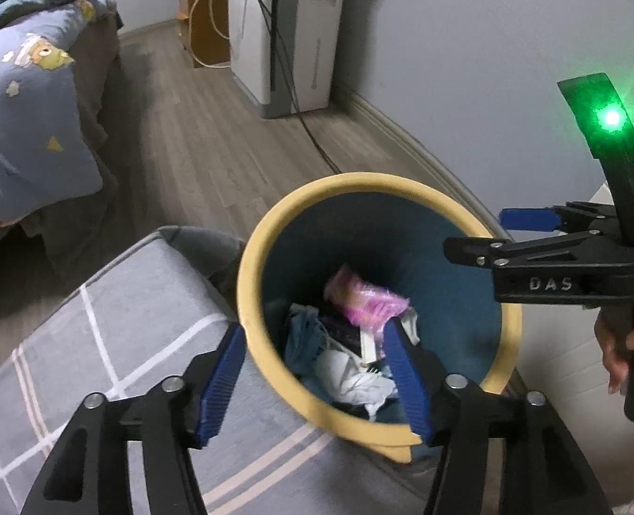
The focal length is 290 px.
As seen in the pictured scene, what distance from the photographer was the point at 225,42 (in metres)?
1.007

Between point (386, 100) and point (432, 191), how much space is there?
0.562 metres

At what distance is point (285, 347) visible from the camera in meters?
0.361

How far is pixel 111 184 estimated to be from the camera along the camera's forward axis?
1.716 feet

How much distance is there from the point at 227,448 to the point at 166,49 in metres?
2.031

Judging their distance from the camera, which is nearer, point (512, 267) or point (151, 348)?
point (512, 267)

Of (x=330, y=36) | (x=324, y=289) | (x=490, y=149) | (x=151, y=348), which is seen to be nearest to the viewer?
(x=151, y=348)

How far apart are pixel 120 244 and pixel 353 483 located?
61.0 cm

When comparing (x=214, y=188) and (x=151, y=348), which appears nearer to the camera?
(x=151, y=348)

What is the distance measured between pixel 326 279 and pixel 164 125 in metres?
0.780

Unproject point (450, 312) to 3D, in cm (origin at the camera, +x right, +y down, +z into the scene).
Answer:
(16.5, 6.9, 32.6)

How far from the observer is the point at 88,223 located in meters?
0.496

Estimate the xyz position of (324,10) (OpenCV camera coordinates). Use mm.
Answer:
(21, -671, 569)

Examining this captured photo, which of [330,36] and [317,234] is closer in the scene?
[317,234]

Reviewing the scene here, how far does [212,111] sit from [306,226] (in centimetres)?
77.2

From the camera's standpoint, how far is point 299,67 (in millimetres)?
702

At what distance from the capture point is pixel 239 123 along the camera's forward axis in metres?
0.789

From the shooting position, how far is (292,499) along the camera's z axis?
0.515 feet

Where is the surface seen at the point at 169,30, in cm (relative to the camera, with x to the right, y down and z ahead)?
(-127.1, -195.9, 165.9)

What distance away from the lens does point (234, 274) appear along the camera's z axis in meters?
0.463

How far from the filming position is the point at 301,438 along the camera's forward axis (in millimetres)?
183

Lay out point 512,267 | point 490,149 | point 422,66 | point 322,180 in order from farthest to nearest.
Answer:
point 422,66 > point 490,149 > point 322,180 > point 512,267

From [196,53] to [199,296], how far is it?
130.5 cm
